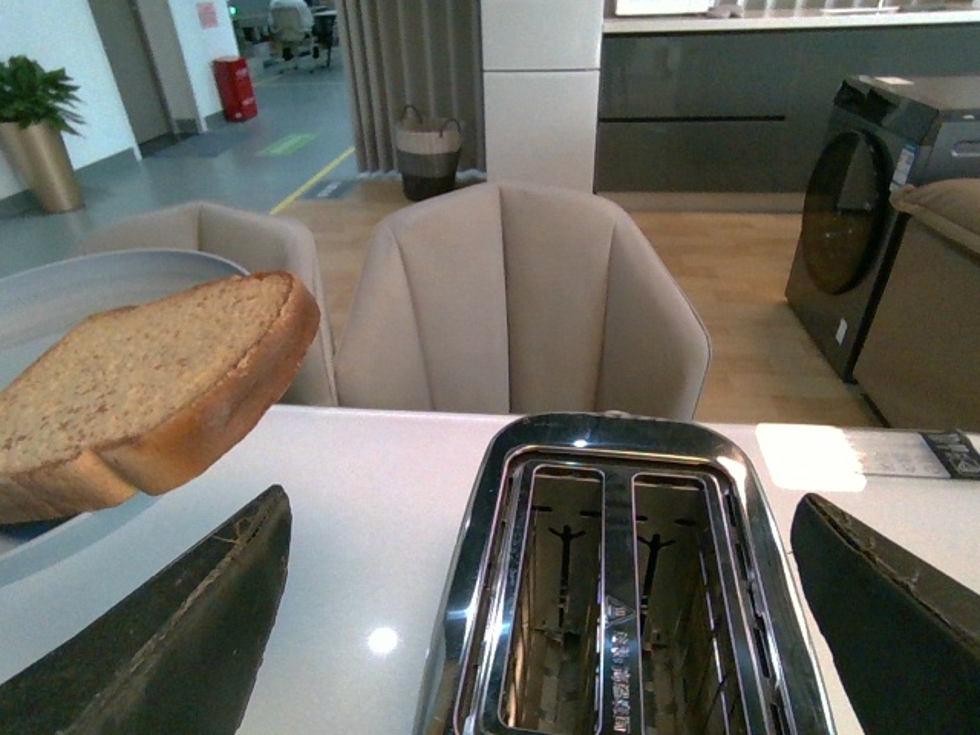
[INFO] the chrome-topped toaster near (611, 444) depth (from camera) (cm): 34
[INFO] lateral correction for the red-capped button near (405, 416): no red-capped button in view
